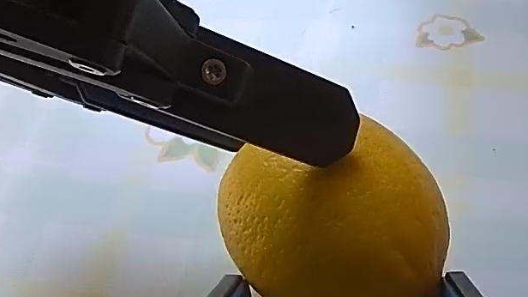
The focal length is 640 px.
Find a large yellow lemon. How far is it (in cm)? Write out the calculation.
Pixel: (347, 246)
Edge pixels: (233, 259), (445, 209)
Apparent size = √((445 - 233)² + (259 - 209)²) = 218 px
Physical size ≈ 4.7 cm
Distance from the camera = focal length × physical size / apparent size = 640 × 4.7 / 218 = 13.8 cm
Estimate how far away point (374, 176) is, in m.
0.131
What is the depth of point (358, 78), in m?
0.243
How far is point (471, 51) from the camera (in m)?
0.247
